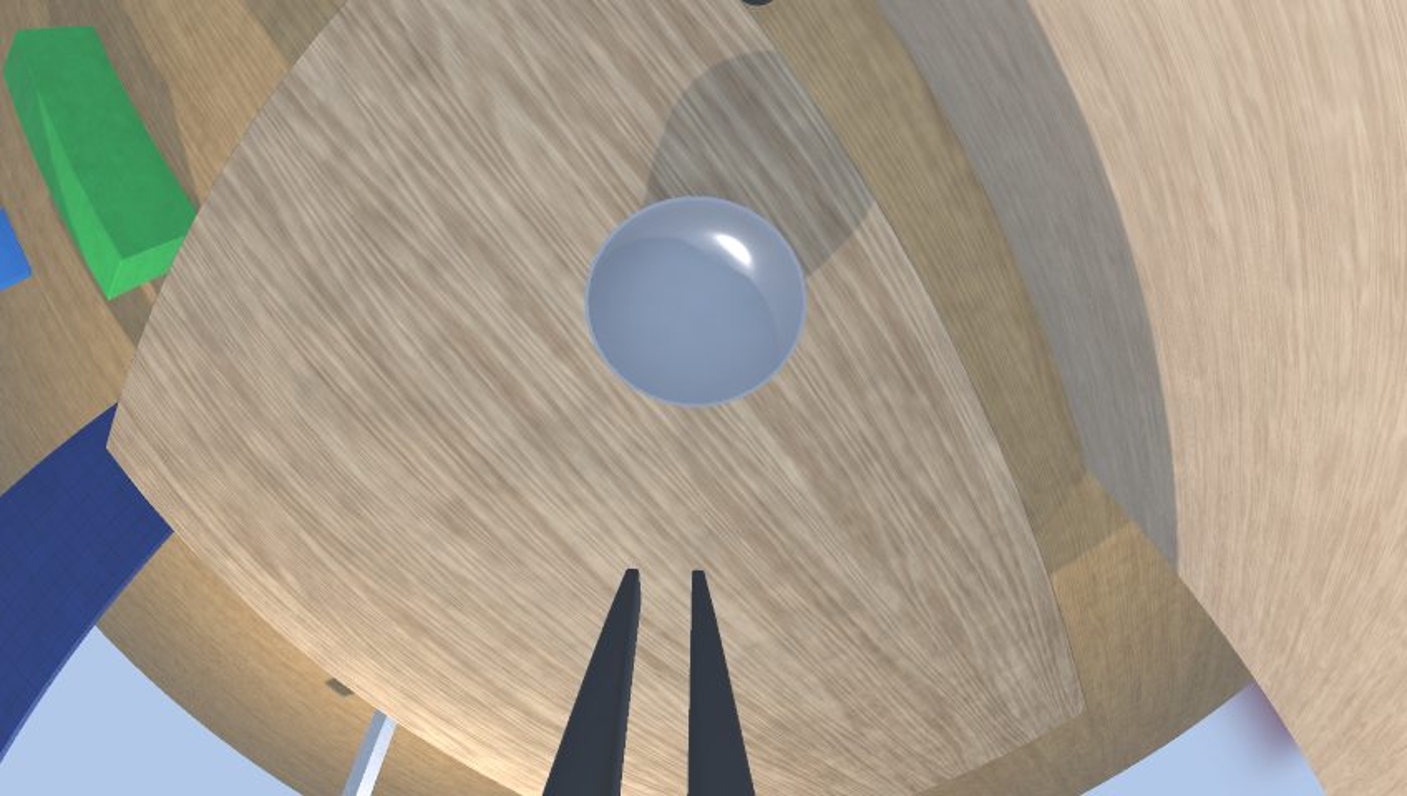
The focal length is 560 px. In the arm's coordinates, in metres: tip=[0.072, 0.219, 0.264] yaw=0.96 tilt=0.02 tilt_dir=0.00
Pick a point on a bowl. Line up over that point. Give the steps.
Bowl: at (696, 300)
Where the gripper would land: (686, 280)
Gap right in the image ≈ 0.009 m
Gap up in the image ≈ -0.018 m
Image right, in the arm's axes = (cos(yaw), sin(yaw)) = (cos(0.96), sin(0.96)) = (0.574, 0.819)
Image up, in the arm's axes = (-sin(yaw), cos(yaw)) = (-0.819, 0.574)
Move = gap right × image right + gap up × image up = 0.009 × (0.574, 0.819) + (-0.018) × (-0.819, 0.574) = (0.020, -0.003) m
Target = tip + move = (0.072, 0.219) + (0.020, -0.003) = (0.092, 0.216) m
Length of the move = √(0.020² + (-0.003)²) = 0.02022 m
Lined up to begin with (within 0.02 m)? 0.02022 ≥ 0.02, so no
